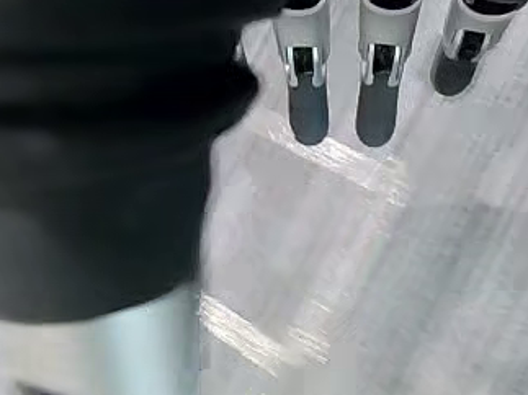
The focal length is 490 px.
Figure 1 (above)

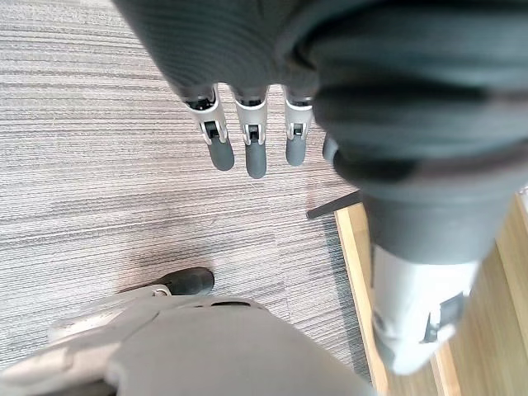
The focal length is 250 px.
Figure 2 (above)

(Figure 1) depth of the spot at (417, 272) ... 556 mm
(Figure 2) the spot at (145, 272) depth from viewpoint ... 490 mm
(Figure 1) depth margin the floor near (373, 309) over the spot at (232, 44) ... 513 mm
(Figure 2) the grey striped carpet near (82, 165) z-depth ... 481 mm
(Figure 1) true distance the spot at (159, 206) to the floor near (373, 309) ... 552 mm
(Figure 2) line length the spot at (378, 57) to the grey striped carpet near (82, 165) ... 582 mm
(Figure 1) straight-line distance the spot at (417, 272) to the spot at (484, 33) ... 464 mm
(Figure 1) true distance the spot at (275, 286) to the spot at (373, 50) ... 530 mm
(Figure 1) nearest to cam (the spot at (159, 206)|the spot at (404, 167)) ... the spot at (159, 206)
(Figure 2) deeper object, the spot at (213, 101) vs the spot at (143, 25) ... the spot at (213, 101)
